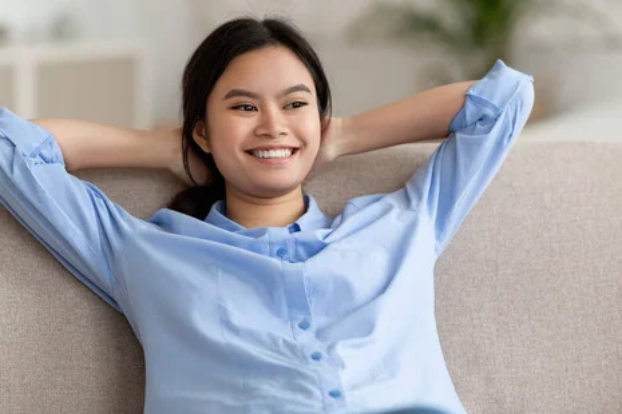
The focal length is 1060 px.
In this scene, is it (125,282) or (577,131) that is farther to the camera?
(577,131)

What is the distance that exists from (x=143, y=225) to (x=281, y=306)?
0.27 m

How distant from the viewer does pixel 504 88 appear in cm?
173

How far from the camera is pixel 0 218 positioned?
168cm

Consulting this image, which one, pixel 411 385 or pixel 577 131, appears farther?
pixel 577 131

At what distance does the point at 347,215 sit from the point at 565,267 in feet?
1.17

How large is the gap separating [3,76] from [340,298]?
8.95ft

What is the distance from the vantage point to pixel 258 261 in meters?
1.54

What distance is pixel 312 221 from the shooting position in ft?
5.50

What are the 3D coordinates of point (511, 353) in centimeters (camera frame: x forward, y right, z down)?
(164, 31, 23)

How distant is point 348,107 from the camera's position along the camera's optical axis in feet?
17.8

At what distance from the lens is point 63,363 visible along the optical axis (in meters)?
1.61

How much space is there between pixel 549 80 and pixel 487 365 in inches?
132

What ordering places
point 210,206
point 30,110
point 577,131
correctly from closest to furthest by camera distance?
point 210,206 → point 577,131 → point 30,110

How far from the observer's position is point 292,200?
67.2 inches

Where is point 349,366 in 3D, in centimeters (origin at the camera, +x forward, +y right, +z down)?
(145, 5, 22)

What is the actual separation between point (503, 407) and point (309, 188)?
48cm

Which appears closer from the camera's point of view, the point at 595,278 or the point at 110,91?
the point at 595,278

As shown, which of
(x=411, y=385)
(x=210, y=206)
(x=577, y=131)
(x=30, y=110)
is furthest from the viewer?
(x=30, y=110)

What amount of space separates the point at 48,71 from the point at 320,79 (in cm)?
272

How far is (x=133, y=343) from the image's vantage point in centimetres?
164

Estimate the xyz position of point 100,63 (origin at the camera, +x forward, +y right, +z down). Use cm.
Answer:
(466, -93, -64)

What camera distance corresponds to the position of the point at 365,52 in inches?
208
